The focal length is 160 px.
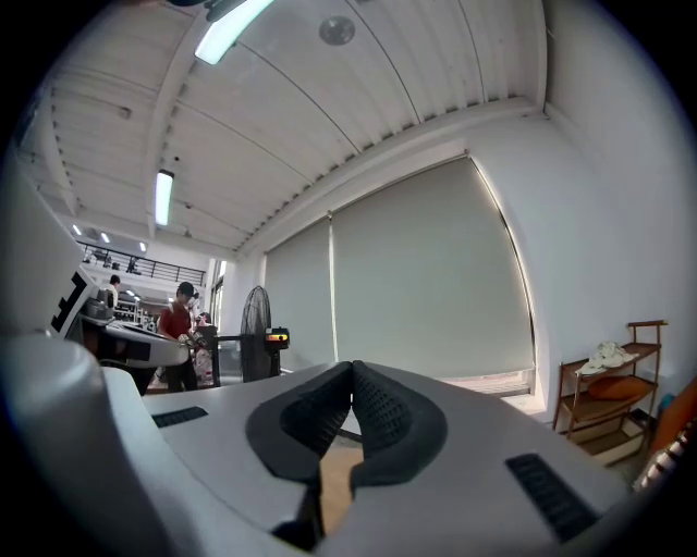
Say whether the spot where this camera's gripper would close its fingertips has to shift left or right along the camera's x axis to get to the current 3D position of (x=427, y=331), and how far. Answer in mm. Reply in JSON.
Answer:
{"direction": "right", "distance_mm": 740}

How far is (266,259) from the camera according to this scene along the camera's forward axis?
11.536 ft

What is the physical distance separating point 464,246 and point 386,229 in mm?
885

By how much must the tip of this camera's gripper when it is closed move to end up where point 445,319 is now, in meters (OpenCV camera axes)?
(0.885, 0.324, 1.259)

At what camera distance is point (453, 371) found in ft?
4.03

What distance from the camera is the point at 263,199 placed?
2488 mm

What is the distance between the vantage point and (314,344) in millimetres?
2246

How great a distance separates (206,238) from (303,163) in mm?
3176

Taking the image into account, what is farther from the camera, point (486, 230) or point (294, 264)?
point (294, 264)

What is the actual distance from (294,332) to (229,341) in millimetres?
1164

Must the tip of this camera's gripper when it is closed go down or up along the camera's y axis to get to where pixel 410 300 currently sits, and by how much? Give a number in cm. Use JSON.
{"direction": "down", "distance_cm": 17.5}

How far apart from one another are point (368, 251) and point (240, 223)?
2.82 meters

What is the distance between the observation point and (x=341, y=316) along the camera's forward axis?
204.0cm

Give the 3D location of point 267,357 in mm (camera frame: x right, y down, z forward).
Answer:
(-716, 687, 1262)

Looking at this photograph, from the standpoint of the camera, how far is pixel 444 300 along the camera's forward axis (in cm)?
140.1

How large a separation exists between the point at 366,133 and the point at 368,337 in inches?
95.90

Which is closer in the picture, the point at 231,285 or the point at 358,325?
the point at 358,325

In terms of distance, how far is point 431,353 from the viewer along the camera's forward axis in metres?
1.38

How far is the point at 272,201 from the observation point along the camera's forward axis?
2583 millimetres

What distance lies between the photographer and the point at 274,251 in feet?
10.92

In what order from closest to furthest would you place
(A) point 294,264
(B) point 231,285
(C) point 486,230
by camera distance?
(C) point 486,230, (A) point 294,264, (B) point 231,285

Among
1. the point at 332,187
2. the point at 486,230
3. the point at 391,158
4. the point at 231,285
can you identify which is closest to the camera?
the point at 486,230

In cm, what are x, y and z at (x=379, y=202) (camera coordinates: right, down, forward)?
(38.1, -97.7, 200.8)

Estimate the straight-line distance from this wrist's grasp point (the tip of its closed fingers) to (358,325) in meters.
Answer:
1.84

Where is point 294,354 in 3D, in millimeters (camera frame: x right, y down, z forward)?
(-903, 1238, 2474)

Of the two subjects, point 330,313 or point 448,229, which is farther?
point 330,313

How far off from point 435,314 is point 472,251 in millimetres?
690
